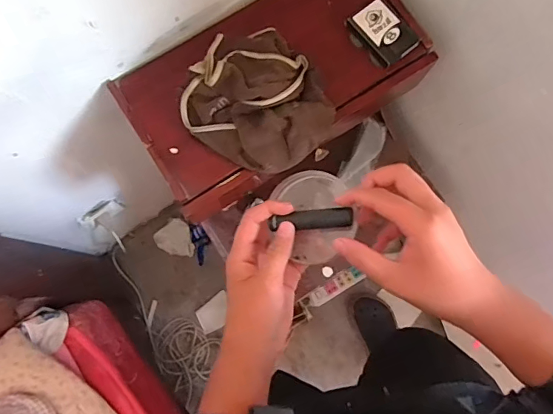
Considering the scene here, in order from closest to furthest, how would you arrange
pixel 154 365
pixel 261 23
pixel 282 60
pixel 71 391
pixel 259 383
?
pixel 259 383 < pixel 282 60 < pixel 261 23 < pixel 71 391 < pixel 154 365

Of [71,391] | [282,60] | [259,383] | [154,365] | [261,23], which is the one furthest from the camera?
[154,365]

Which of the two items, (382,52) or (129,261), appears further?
(129,261)

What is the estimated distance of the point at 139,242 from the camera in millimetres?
1282

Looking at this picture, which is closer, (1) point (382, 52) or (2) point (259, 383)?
(2) point (259, 383)

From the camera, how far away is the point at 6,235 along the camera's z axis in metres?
0.825

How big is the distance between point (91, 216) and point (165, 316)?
0.404 meters

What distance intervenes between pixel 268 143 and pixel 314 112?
7.0 centimetres

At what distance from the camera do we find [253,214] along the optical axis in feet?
1.400

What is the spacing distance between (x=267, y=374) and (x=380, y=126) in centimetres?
62.7

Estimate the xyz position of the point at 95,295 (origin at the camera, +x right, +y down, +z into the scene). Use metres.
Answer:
(-0.421, 0.205, 1.079)

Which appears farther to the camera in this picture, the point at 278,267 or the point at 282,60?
the point at 282,60

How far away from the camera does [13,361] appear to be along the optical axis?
0.793 metres

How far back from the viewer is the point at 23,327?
0.817m

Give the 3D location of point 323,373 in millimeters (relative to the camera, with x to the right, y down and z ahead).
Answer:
(125, 442, 1233)

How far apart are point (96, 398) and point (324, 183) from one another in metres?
0.655

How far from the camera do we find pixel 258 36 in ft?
2.090

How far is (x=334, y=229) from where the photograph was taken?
42.0 centimetres

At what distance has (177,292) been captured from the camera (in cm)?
129.3

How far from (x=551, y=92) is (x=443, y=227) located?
0.349 m

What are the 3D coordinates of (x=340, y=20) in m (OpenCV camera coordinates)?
(0.093, -0.273, 0.678)

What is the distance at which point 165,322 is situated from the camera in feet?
4.184

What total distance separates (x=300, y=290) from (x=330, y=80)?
39.2cm
